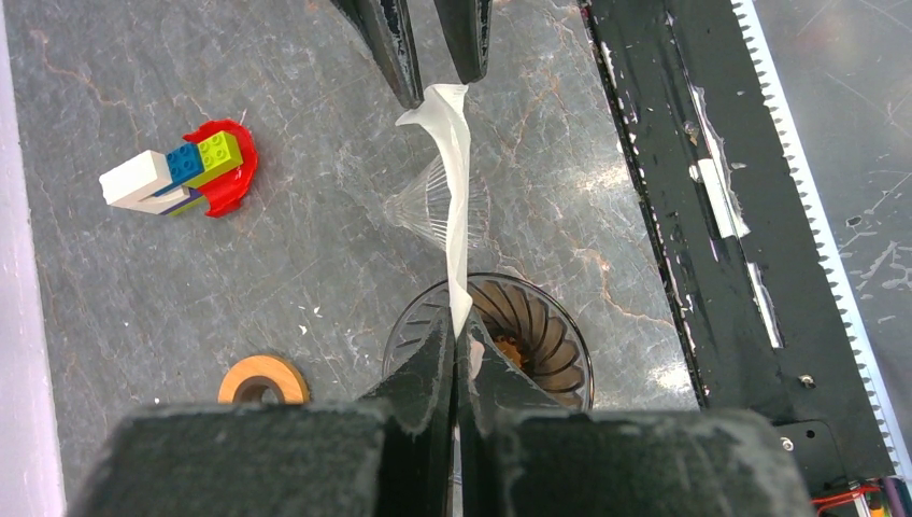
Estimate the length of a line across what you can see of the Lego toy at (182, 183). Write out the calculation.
Real size ≈ 14.3 cm
Endpoints: (131, 208), (255, 149)
Apparent size = √((255 - 131)² + (208 - 149)²) = 137 px
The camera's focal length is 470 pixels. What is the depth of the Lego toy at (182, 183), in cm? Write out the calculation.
Depth = focal length · real size / apparent size = 470 · 14.3 / 137 = 49.1 cm
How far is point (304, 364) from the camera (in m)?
0.479
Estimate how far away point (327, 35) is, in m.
0.499
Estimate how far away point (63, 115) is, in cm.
58.3
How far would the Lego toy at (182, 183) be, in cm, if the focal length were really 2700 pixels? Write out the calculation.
Depth = focal length · real size / apparent size = 2700 · 14.3 / 137 = 281.8 cm
